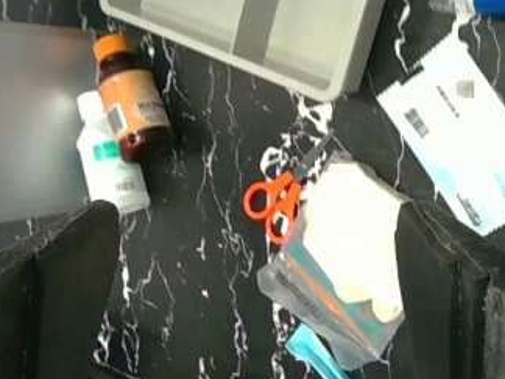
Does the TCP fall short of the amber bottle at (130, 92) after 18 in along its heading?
No

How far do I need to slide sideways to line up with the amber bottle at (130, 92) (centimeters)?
About 10.6 cm left, I think.

